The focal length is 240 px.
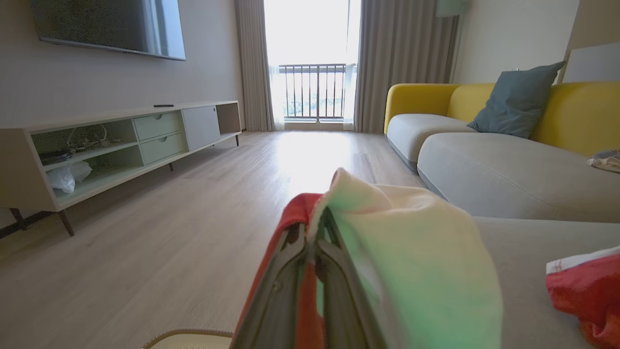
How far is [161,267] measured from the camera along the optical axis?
893 millimetres

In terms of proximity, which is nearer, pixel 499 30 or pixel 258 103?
pixel 499 30

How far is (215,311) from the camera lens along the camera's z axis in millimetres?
706

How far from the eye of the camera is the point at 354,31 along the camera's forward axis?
3.239m

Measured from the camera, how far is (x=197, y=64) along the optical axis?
2456 millimetres

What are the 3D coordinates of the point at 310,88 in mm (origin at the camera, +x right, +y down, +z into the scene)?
(15, -1319, 3655)

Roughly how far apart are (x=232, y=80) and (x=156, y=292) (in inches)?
119.76

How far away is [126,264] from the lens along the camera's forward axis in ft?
3.003

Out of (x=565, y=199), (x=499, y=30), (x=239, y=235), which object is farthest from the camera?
(x=499, y=30)

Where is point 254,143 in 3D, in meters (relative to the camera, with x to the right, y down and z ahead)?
(-0.663, -0.389, 2.924)

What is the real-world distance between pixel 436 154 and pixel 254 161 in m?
1.482

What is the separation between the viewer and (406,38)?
3.120 meters

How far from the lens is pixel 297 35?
340.2cm

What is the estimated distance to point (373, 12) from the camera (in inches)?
120.78

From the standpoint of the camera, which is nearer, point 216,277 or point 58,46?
point 216,277

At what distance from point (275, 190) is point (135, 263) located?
0.804 meters

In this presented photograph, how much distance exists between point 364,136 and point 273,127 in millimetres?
1390

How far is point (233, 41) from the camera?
3212 millimetres

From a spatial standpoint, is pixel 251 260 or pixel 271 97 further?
pixel 271 97

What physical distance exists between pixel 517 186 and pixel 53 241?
1.849 meters

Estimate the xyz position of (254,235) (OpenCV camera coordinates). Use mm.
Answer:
(-246, 270, 1078)

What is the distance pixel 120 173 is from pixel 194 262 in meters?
0.835

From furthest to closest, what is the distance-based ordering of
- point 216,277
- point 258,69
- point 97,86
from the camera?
point 258,69, point 97,86, point 216,277
